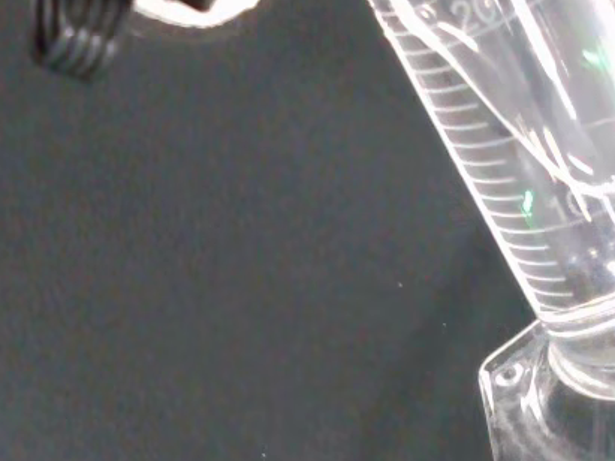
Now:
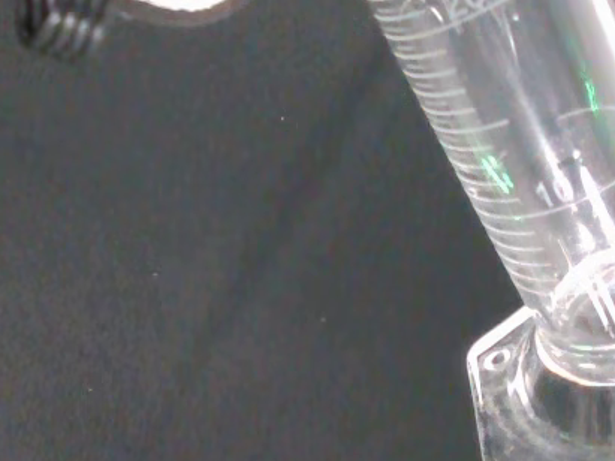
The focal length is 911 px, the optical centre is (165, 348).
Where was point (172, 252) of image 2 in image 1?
[282, 430]
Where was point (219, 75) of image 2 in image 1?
[326, 242]
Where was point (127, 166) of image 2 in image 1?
[230, 336]
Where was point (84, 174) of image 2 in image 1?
[183, 343]
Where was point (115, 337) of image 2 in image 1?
out of view
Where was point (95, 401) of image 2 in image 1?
out of view
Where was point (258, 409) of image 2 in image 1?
out of view
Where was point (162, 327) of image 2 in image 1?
out of view
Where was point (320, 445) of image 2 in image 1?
out of view
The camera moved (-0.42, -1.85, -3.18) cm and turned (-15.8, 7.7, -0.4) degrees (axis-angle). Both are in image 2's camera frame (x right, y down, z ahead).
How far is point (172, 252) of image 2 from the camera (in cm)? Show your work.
Same point in image 1: (282, 430)
Lens distortion: small
Corrected for the turn = (282, 430) rotated by (15.8, -7.7, 0.4) degrees = (159, 177)
Disparity in y = 177 − 252 = -75 px
Pixels from centre = 177 − 348 = -171 px
Depth = (focal length × move down − pixels from centre × move ahead) / disparity = (911 × (-1.85) − (-171) × (-3.18)) / (-75) = (-1685.35 − 543.78) / (-75) = -2229.13 / (-75) = 29.7 cm
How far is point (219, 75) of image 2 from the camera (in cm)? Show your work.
Same point in image 1: (326, 242)
Lens distortion: small
Corrected for the turn = (326, 242) rotated by (15.8, -7.7, 0.4) degrees = (210, -24)
Disparity in y = -24 − 75 = -99 px
Pixels from centre = -24 − 348 = -372 px
Depth = (focal length × move down − pixels from centre × move ahead) / disparity = (911 × (-1.85) − (-372) × (-3.18)) / (-99) = (-1685.35 − 1182.96) / (-99) = -2868.31 / (-99) = 29.0 cm
